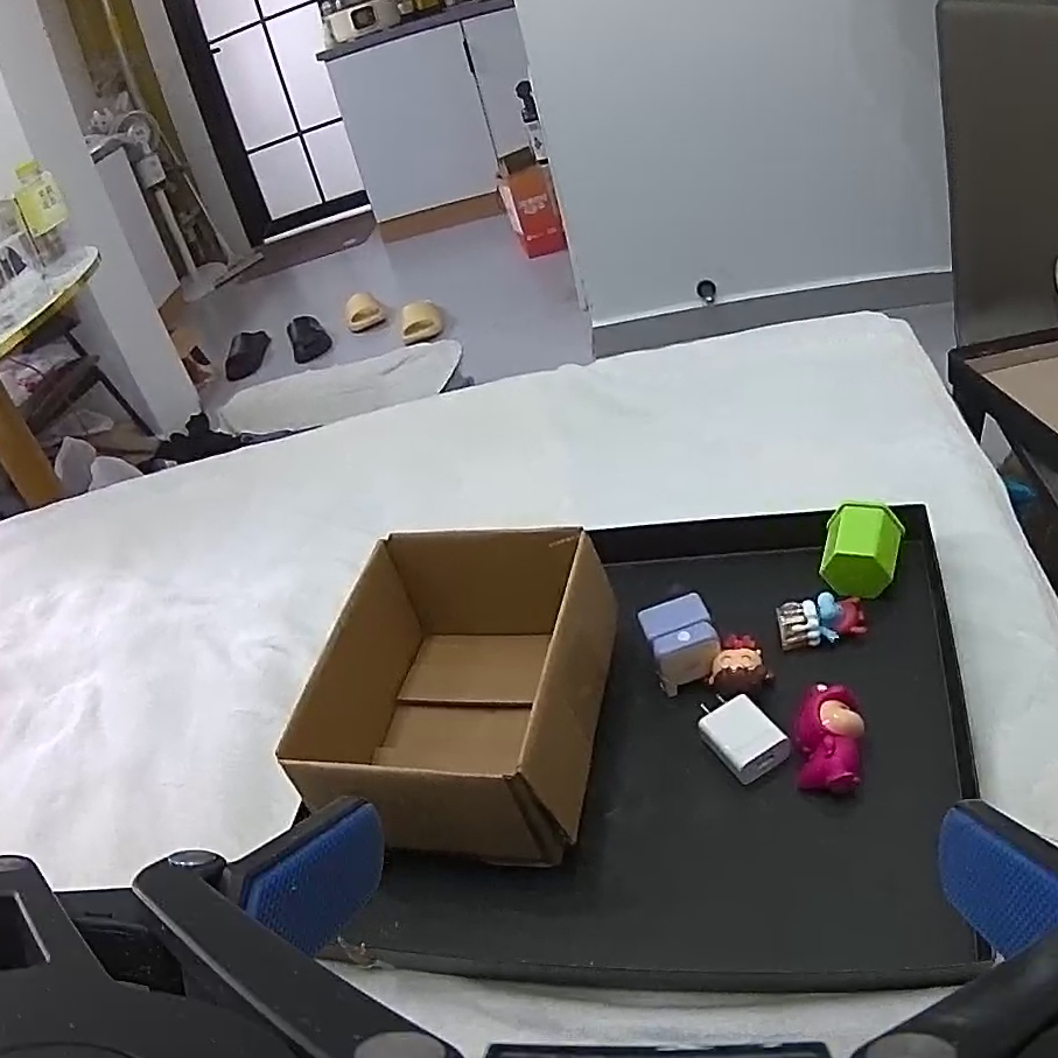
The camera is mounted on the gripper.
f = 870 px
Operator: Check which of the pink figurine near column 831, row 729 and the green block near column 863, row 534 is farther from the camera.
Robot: green block
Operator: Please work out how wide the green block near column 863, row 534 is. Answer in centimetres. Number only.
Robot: 4.7
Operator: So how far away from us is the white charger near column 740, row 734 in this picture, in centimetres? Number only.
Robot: 47.7
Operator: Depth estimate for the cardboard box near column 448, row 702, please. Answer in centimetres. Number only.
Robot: 54.0
